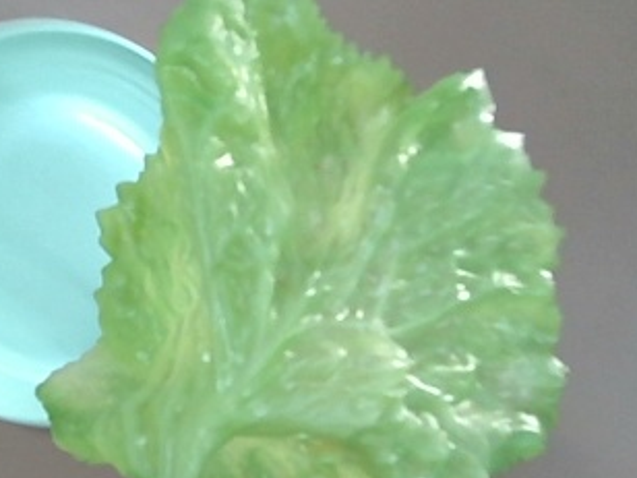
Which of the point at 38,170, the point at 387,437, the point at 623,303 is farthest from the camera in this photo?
the point at 623,303

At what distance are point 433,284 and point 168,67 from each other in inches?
2.67

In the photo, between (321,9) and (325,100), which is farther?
(321,9)

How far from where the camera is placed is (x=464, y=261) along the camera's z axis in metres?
0.159

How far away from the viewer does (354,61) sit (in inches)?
6.56

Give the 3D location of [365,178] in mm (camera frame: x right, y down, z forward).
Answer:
(9, -11, 160)

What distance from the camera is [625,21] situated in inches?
16.95

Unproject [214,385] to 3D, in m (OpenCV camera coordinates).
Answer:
(-0.020, 0.028, 0.148)

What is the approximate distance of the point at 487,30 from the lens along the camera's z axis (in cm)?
42.5

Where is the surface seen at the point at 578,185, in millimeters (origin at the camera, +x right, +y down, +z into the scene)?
(129, -26, 429)

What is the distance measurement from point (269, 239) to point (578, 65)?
0.320m

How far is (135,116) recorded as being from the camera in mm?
403

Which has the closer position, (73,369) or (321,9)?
(73,369)

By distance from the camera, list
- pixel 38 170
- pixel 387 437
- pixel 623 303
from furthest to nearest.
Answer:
1. pixel 623 303
2. pixel 38 170
3. pixel 387 437

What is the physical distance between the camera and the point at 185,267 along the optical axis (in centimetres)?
15.4

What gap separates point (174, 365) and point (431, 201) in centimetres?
5.8

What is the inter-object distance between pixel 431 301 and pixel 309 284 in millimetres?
24

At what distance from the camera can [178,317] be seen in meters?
0.153

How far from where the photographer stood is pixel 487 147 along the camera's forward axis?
0.527 feet

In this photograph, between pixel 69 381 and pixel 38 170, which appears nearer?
pixel 69 381

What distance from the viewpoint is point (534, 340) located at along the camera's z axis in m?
0.159

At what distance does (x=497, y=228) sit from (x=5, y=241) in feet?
1.026

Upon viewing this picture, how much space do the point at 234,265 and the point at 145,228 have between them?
2.1 cm
